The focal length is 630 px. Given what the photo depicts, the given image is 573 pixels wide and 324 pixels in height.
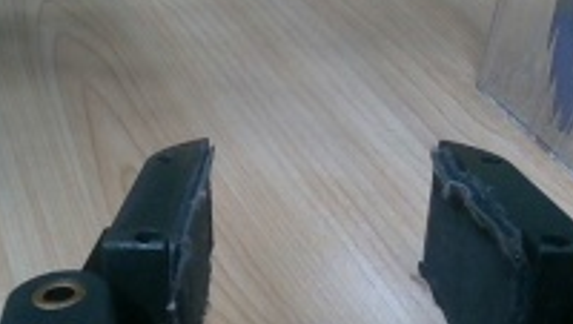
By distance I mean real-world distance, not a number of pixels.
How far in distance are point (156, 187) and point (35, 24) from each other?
22.0 centimetres

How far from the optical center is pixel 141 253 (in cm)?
7.3

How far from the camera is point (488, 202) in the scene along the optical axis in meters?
0.087

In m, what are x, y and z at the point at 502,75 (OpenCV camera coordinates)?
(0.081, -0.033, 0.239)

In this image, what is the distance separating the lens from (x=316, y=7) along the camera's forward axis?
289 millimetres

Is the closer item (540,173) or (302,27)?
(540,173)

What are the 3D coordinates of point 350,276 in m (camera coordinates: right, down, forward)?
(0.020, 0.036, 0.195)

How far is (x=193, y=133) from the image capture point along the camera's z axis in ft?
0.764

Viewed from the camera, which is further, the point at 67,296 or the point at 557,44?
the point at 557,44

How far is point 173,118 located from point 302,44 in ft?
0.225

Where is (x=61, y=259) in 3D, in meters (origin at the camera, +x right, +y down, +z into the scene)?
(-0.072, 0.031, 0.194)

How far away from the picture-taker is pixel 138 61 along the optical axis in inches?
10.22

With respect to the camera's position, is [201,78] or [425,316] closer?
[425,316]

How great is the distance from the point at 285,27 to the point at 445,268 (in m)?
0.193

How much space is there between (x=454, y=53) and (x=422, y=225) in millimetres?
94

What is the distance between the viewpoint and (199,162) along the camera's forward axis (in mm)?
98

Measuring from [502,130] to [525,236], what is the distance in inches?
6.73

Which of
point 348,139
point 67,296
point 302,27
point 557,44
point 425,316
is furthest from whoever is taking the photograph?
point 302,27

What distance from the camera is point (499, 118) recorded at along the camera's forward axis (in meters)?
0.243

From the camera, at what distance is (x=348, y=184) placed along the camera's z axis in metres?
0.219

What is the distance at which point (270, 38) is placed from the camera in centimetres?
27.3

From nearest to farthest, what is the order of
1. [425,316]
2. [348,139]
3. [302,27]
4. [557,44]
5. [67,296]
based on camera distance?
[67,296] < [425,316] < [557,44] < [348,139] < [302,27]

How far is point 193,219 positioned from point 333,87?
176 mm
